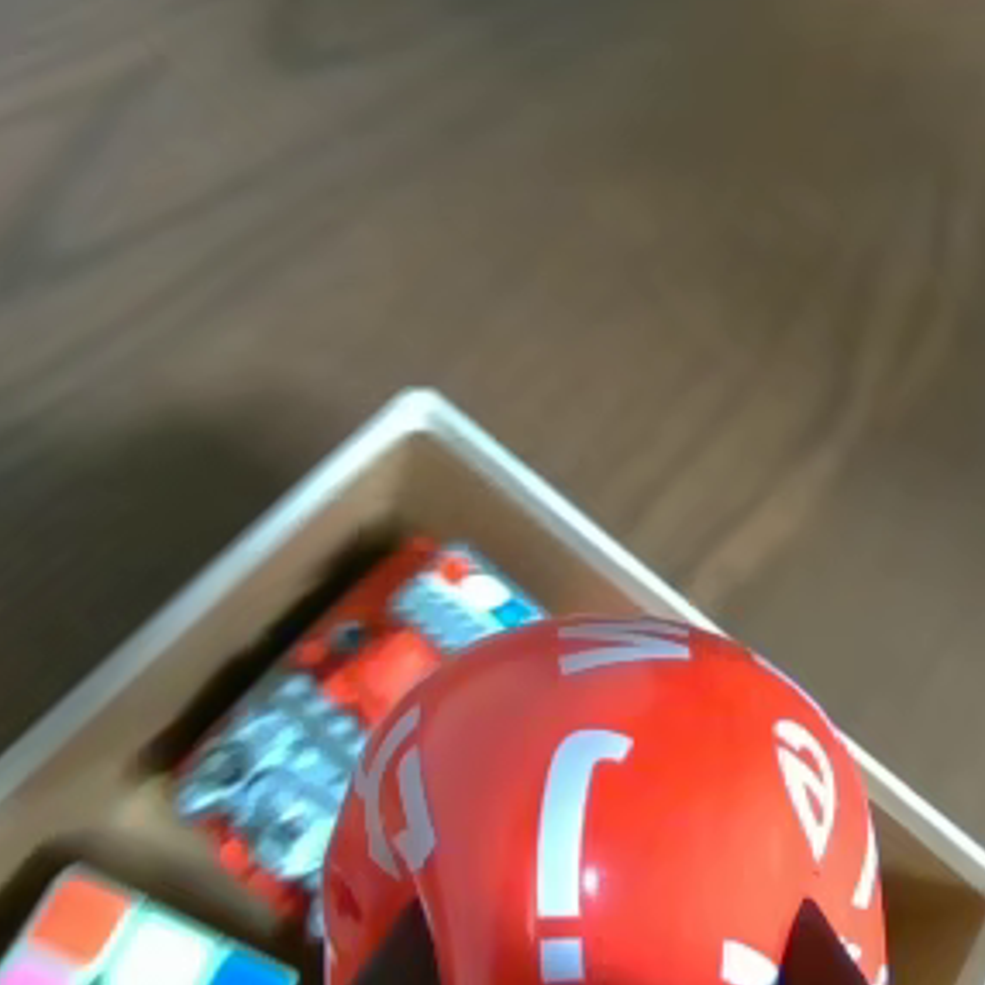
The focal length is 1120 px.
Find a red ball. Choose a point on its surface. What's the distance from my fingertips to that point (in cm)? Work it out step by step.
Where the fingertips would meet: at (575, 962), depth: about 9.5 cm
Red ball: at (604, 800), depth: about 8.0 cm
Ahead = object depth - fingertip depth = 8.0 - 9.5 = -1.5 cm
Right of the fingertips: about 0.2 cm
Down from the fingertips: about -1.7 cm
Straight-line distance = sqrt(ahead^2 + right^2 + down^2) = sqrt((-1.5)^2 + 0.2^2 + (-1.7)^2) = 2.3 cm
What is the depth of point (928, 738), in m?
0.382
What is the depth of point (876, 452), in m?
0.424
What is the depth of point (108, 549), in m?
0.328
